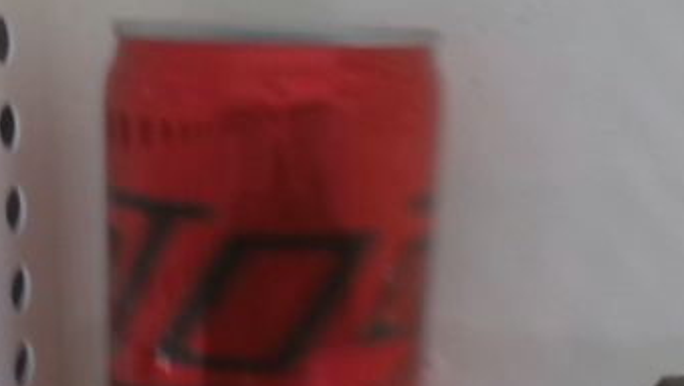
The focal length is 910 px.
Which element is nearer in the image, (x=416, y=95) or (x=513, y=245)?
(x=416, y=95)

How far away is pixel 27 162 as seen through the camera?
0.190m

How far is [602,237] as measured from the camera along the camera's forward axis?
194mm

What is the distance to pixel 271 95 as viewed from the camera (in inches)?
5.81

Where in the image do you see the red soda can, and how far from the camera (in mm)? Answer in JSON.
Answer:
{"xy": [273, 300], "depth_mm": 150}

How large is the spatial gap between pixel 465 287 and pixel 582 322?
0.026 m

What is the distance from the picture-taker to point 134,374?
15.6cm

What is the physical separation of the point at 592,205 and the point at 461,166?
0.095 feet

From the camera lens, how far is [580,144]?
0.192 m

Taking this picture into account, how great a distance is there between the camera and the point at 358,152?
156 millimetres

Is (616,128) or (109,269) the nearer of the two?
(109,269)

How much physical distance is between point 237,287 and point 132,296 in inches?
0.77

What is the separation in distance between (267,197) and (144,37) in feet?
0.170

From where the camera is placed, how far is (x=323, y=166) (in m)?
0.151

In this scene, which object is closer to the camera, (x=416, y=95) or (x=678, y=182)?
(x=416, y=95)

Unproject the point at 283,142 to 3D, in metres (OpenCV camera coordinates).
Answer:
(-0.009, -0.008, 0.148)

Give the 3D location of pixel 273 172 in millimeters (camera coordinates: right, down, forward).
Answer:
(-11, -3, 147)

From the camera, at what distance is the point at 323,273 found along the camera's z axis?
152mm
